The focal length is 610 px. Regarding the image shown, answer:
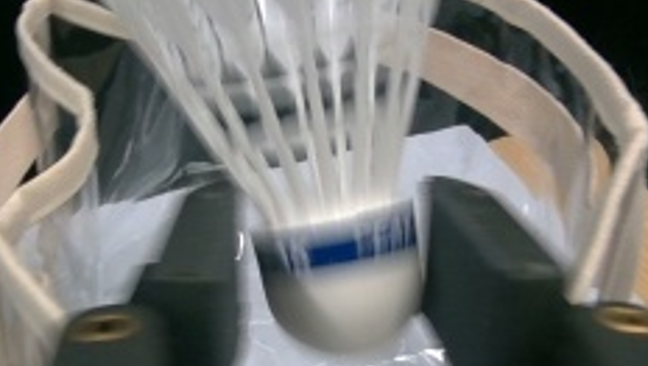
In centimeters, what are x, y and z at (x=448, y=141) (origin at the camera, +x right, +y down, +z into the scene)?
(10.5, -3.4, 52.8)

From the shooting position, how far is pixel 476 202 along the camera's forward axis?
0.102 m

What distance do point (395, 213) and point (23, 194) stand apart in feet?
0.326

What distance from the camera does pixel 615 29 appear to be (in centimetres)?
139.7

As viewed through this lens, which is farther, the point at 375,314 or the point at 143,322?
the point at 375,314

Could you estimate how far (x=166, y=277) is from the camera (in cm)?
7.9

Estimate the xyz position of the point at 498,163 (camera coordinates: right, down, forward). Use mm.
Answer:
(141, -15, 506)

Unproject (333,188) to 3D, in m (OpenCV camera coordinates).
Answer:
(0.001, 0.001, 0.099)

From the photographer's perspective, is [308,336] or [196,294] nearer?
[196,294]

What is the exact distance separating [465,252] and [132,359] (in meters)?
0.049

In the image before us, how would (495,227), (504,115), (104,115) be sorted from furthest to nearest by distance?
(104,115), (504,115), (495,227)

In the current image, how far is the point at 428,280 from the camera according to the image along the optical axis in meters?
0.103

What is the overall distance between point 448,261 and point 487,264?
13mm

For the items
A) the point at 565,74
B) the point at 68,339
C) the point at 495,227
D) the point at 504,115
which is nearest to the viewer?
the point at 68,339

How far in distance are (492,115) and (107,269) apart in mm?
275

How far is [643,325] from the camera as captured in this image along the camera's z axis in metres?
0.075

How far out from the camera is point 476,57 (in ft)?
0.916

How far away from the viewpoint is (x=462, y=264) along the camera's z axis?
0.091m

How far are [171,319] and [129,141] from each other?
0.264 metres

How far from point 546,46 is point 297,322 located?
16.3 centimetres

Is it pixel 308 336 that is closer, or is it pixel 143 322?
pixel 143 322

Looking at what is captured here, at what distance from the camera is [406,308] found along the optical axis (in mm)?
103

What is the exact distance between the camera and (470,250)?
8.8 centimetres
